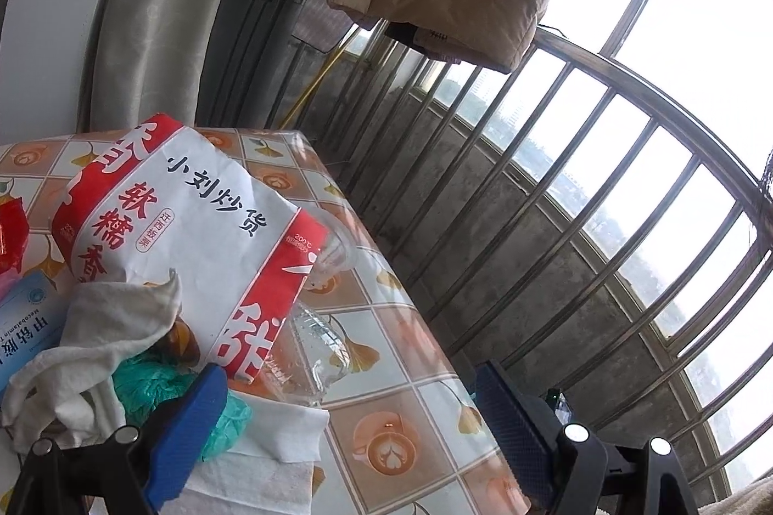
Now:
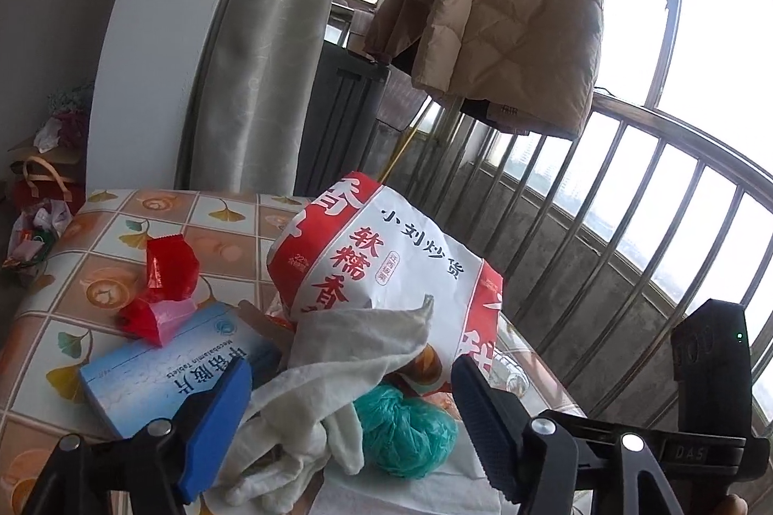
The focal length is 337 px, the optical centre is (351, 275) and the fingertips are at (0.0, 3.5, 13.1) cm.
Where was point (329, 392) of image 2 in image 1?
[65, 378]
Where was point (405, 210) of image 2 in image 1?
[204, 154]
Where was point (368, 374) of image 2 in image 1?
[102, 361]
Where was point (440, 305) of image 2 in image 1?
[215, 272]
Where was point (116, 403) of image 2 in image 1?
out of view
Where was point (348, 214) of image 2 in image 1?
[128, 168]
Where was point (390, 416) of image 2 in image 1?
[149, 398]
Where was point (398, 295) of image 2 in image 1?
[164, 263]
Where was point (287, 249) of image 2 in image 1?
[60, 219]
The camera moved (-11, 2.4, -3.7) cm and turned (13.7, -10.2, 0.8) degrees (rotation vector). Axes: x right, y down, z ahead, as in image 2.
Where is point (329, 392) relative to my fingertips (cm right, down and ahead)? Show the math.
In image 1: (65, 378)
Lens distortion: too large to triangulate
Depth: about 16.1 cm
Right of the camera: about -1.1 cm
Down from the camera: about 5.8 cm
From the fingertips = (right, down, depth) - fingertips = (-1.1, 5.8, 16.1) - (0.0, 3.5, 13.1) = (-1.1, 2.3, 3.0) cm
Between the fingers? no
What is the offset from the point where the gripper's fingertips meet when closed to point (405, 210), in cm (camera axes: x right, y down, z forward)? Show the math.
In image 1: (204, 154)
Lens distortion: too large to triangulate
Depth: about 27.4 cm
Right of the camera: about 4.5 cm
Down from the camera: about -5.4 cm
From the fingertips = (right, down, depth) - fingertips = (4.5, -5.4, 27.4) - (0.0, 3.5, 13.1) = (4.5, -8.9, 14.3) cm
Between the fingers? no
